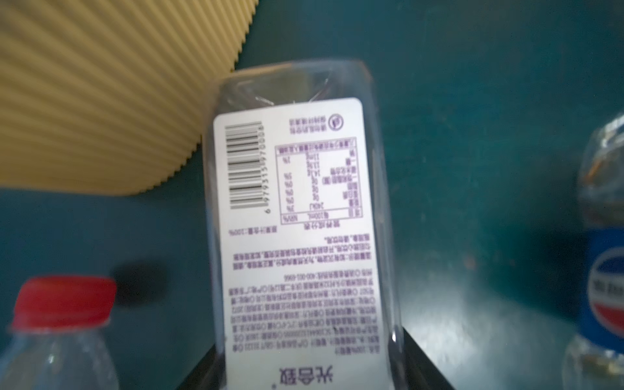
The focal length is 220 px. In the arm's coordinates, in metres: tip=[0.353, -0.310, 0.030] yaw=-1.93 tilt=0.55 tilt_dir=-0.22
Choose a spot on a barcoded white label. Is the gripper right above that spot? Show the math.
Barcoded white label: pixel (304, 322)
Where the gripper would land: (305, 341)
Gap right in the picture ~ 0.002 m
Gap up in the picture ~ 0.018 m
Picture right, in the arm's axes = (cos(yaw), sin(yaw)) = (cos(-1.93), sin(-1.93)) = (-0.352, -0.936)
Picture up, in the arm's axes = (-sin(yaw), cos(yaw)) = (0.936, -0.352)
Move = gap right * picture right + gap up * picture up = 0.002 * (-0.352, -0.936) + 0.018 * (0.936, -0.352) = (0.016, -0.008) m
New position = tip + move = (0.353, -0.310) + (0.016, -0.008) = (0.369, -0.318) m
Length of the move = sqrt(0.016**2 + (-0.008)**2) = 0.018 m
Lined up (within 0.02 m)? 0.018 < 0.02, so yes
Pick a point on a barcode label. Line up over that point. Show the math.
Barcode label: pixel (243, 136)
Where the gripper would land: (305, 341)
Gap right in the picture ~ -0.016 m
Gap up in the picture ~ 0.072 m
Picture right, in the arm's axes = (cos(yaw), sin(yaw)) = (cos(-1.93), sin(-1.93)) = (-0.352, -0.936)
Picture up, in the arm's axes = (-sin(yaw), cos(yaw)) = (0.936, -0.352)
Move = gap right * picture right + gap up * picture up = -0.016 * (-0.352, -0.936) + 0.072 * (0.936, -0.352) = (0.073, -0.010) m
New position = tip + move = (0.353, -0.310) + (0.073, -0.010) = (0.426, -0.320) m
Length of the move = sqrt(0.073**2 + (-0.010)**2) = 0.074 m
Already lined up (within 0.02 m)? 0.074 >= 0.02, so no
